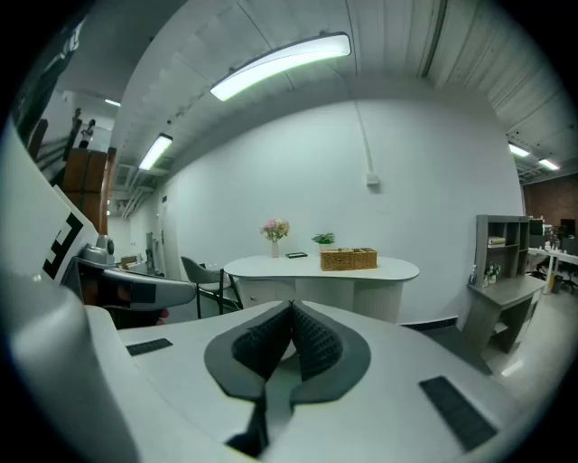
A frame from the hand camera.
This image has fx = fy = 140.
[INFO] relative depth the surface at 284,212 wrt the woven wicker basket box at pixel 348,259 (metres): 0.622
[INFO] shallower of the white curved table at pixel 397,269 and the small plant at pixel 324,238: white curved table
[INFO] depth at the surface at 256,138 (metres): 1.444
[INFO] the surface at 333,119 depth (metres): 1.088
